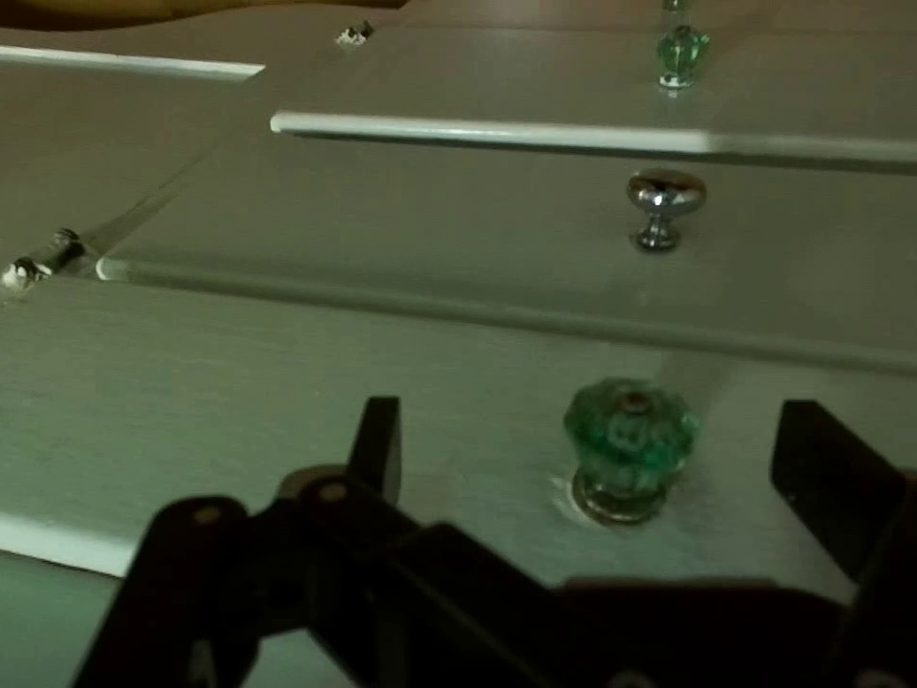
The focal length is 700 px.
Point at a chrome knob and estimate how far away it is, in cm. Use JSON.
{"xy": [665, 192], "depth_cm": 26.9}
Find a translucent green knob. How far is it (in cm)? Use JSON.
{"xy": [682, 46], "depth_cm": 39.6}
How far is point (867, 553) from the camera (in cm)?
12.7
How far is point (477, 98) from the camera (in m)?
0.414
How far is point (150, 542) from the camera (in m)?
0.101
